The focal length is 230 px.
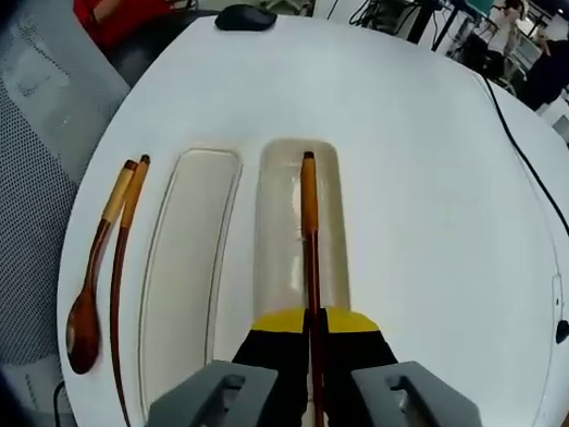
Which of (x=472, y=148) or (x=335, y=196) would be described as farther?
(x=472, y=148)

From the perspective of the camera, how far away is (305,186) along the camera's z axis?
0.161 metres

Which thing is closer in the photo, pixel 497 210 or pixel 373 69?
pixel 497 210

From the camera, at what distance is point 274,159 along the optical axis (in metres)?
0.176

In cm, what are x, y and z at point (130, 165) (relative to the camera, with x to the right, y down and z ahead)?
(-13.4, -4.0, 16.3)

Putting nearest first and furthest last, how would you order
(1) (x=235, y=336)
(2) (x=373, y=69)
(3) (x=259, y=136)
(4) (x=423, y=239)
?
1. (1) (x=235, y=336)
2. (4) (x=423, y=239)
3. (3) (x=259, y=136)
4. (2) (x=373, y=69)

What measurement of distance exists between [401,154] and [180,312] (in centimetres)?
22.1

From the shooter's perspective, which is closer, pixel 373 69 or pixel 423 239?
pixel 423 239

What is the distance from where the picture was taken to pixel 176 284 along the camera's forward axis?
137mm

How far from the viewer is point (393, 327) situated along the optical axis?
0.132m

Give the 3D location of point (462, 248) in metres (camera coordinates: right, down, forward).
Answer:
(0.154, 0.033, 0.155)

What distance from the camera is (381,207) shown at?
0.543 feet

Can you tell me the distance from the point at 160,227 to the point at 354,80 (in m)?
0.247

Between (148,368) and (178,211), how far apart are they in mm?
119

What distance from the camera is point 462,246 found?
0.156m

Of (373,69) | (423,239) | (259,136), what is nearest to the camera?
(423,239)

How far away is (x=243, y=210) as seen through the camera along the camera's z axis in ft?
0.522

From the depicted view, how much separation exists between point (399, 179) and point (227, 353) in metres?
0.187

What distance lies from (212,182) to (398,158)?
160mm

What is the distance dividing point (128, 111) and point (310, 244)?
0.239 m

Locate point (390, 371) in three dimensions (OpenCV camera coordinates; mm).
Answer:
(33, 53, 57)

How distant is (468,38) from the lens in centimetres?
104.2

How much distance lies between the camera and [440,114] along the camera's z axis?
0.219 metres
